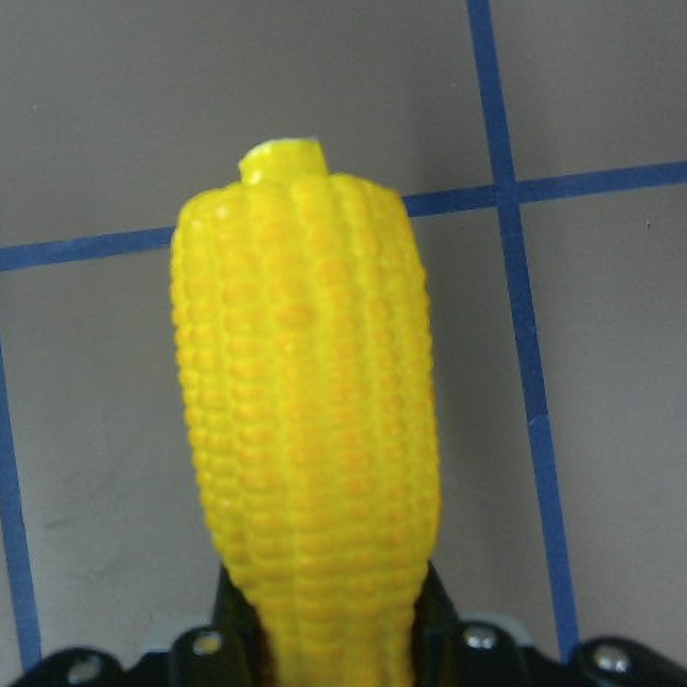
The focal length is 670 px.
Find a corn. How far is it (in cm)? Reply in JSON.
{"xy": [301, 303], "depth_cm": 11.3}
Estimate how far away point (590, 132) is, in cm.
29.3
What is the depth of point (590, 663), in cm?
10.4
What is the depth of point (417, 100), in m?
0.29
